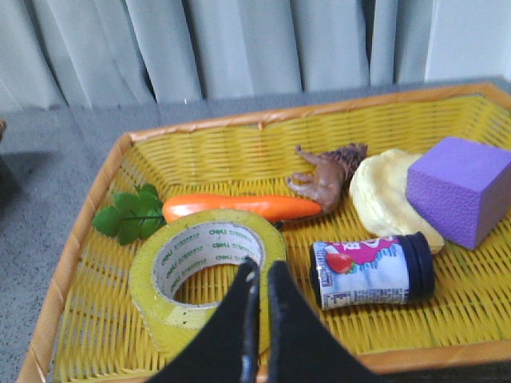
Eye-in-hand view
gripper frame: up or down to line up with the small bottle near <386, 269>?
down
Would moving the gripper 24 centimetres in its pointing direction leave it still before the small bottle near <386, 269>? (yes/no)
no
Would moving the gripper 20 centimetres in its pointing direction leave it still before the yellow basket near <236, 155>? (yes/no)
yes
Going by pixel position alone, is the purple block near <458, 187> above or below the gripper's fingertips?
above
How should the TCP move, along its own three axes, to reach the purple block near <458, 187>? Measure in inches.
5.9 inches to the right, then 1.3 inches down, then 6.7 inches forward
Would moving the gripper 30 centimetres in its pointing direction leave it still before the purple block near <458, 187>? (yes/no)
no
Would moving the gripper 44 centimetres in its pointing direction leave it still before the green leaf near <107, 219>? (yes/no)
no
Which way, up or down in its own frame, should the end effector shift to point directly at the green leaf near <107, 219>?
down
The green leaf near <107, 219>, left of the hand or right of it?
left
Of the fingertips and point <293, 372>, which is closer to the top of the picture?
the fingertips
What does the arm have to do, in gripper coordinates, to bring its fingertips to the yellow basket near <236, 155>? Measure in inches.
0.8 inches to the left, then 2.0 inches down, then 12.2 inches forward
